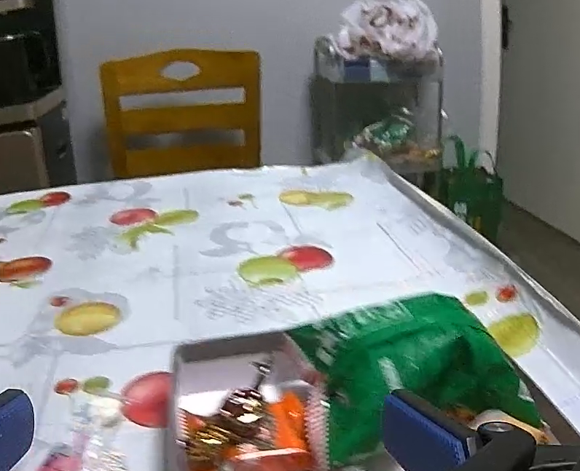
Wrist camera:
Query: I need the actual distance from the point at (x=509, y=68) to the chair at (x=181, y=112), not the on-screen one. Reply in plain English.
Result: They're about 6.6 ft apart.
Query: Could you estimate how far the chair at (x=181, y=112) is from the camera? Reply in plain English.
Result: The chair at (x=181, y=112) sits about 4.5 ft away.
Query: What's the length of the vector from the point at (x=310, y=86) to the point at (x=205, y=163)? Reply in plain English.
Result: About 1.3 ft, straight-line.
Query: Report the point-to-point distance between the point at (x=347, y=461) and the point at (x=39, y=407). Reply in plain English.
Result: Approximately 0.7 ft.
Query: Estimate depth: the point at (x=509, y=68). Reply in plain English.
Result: Around 8.6 ft.
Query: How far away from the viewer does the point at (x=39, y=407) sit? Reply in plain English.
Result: It's about 1.0 ft away.
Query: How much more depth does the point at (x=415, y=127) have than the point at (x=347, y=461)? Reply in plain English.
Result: About 4.1 ft further away.
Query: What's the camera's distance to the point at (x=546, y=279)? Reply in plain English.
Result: Somewhere near 6.7 ft.
